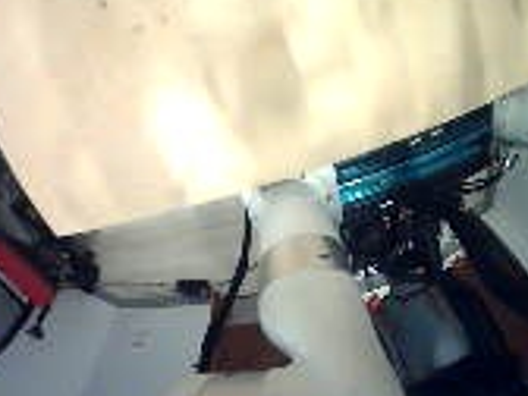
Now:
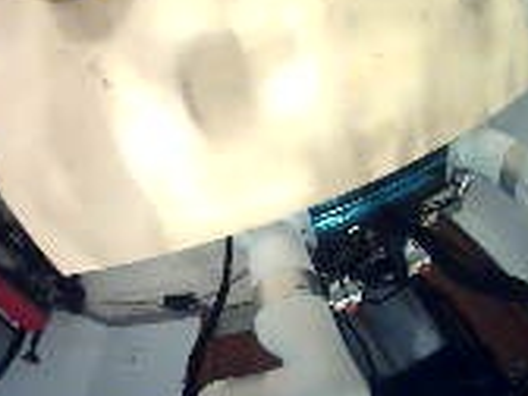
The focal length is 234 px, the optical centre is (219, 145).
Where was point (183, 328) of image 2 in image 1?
[194, 313]
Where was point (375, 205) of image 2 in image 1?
[411, 178]
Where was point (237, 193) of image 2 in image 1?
[249, 138]
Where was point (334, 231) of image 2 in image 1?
[363, 204]
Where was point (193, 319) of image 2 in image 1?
[204, 305]
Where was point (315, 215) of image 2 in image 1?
[342, 180]
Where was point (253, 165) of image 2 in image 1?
[269, 101]
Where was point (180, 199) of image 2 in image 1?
[183, 143]
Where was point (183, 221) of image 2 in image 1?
[186, 172]
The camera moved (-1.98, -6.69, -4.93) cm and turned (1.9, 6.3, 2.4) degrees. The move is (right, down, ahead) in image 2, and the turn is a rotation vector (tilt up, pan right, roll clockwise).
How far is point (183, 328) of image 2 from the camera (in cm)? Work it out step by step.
Match in image 1: (194, 313)
Lens distortion: too large to triangulate
Estimated depth ≈ 137.9 cm
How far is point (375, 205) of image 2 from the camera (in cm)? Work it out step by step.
Match in image 1: (411, 178)
Lens distortion: too large to triangulate
Estimated depth ≈ 40.0 cm
